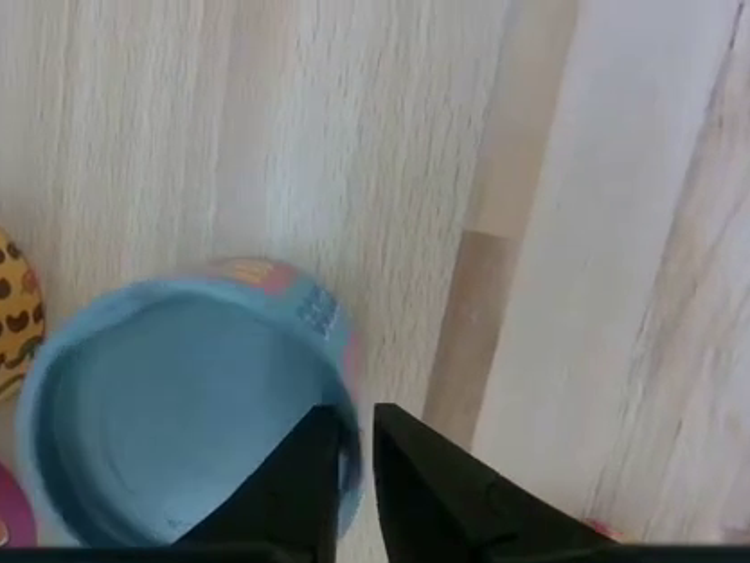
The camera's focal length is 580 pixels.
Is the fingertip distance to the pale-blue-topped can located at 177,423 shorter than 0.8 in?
No

